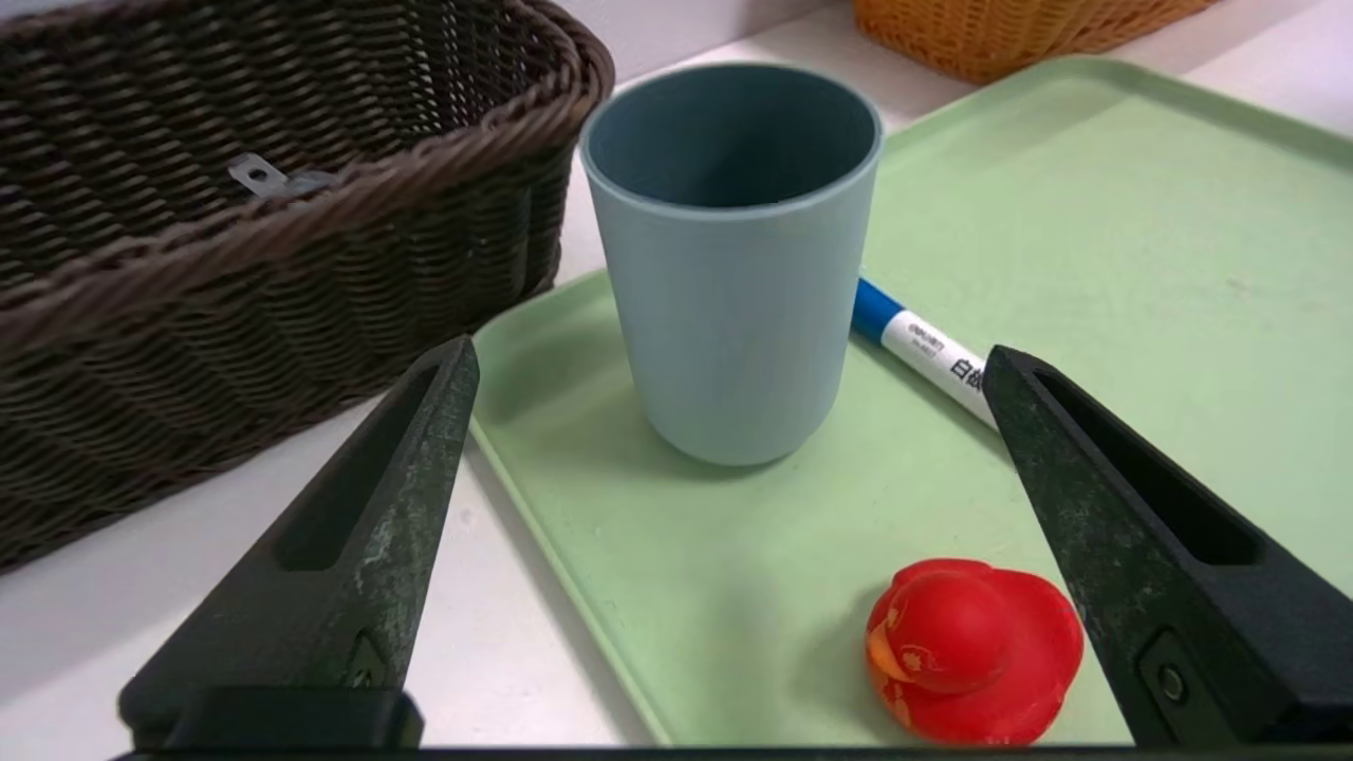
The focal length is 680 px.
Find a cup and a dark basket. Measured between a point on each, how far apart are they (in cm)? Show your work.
Cup: at (734, 263), depth ≈ 15.3 cm
Dark basket: at (263, 243), depth ≈ 16.9 cm
Difference in the image plane ≈ 11.6 cm
Depth difference = 16.9 - 15.3 = 1.6 cm
Straight-line distance = sqrt(difference in the image plane^2 + depth difference^2) = sqrt(11.6^2 + 1.6^2) = 11.7 cm
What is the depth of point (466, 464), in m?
0.241
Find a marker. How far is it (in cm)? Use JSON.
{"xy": [931, 353], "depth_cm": 23.4}
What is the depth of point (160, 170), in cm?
29.9
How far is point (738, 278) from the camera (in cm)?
15.7
